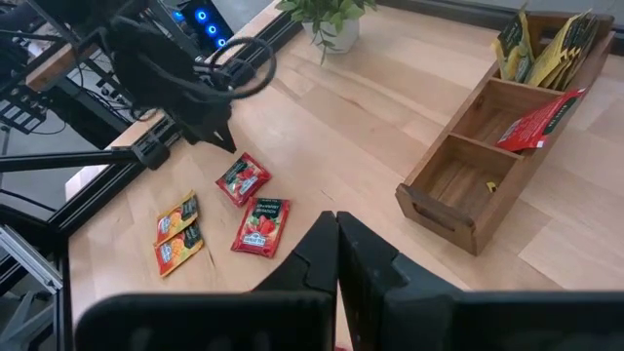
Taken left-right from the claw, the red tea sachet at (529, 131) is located 18.1 centimetres right.
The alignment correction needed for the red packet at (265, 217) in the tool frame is 7.0 centimetres left and 14.0 centimetres down.
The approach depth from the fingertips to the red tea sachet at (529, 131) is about 17.6 centimetres.
